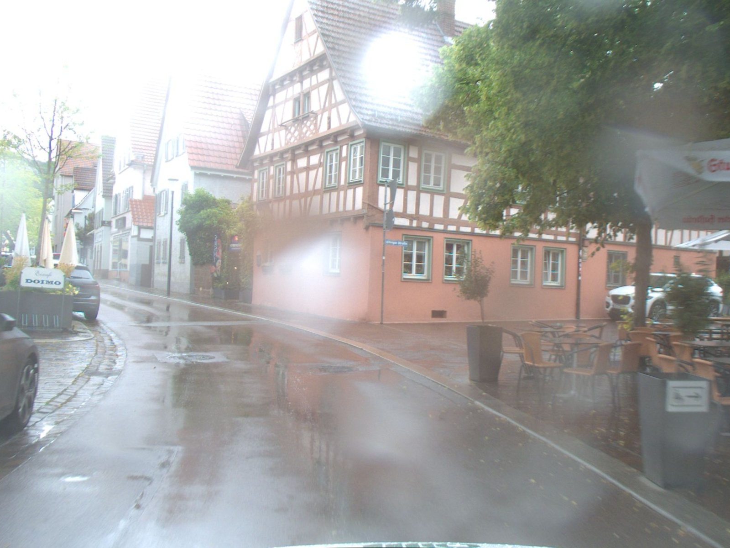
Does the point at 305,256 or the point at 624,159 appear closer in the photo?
the point at 624,159

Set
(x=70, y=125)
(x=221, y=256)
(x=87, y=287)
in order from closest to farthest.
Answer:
(x=70, y=125) < (x=87, y=287) < (x=221, y=256)

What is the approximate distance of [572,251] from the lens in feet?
83.3

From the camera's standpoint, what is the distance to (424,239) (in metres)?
22.4

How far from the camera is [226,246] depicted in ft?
107

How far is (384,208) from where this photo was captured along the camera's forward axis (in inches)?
848

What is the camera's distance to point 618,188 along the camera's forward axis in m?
12.2

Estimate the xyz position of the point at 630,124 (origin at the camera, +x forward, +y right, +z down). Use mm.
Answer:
(11760, 4284, -2290)

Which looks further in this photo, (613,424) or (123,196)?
(123,196)

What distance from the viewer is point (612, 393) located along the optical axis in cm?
955

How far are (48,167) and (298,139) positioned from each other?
33.2 feet

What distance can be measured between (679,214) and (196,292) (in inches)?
1093

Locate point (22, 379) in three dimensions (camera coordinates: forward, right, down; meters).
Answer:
(6.84, -3.14, 0.92)

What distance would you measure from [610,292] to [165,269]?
23897 millimetres

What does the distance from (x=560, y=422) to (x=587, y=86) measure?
475 cm

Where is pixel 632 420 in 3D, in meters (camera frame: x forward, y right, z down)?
(7.93, 2.90, 1.51)

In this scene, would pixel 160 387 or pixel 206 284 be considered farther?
pixel 206 284

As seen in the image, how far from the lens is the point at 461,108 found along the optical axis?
14732 millimetres

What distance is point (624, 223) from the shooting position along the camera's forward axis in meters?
13.1

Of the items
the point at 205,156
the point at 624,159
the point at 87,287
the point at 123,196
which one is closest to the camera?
the point at 624,159

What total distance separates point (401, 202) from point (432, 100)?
747cm

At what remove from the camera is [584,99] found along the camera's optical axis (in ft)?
32.6

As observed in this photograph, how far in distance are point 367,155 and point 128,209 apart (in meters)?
33.3
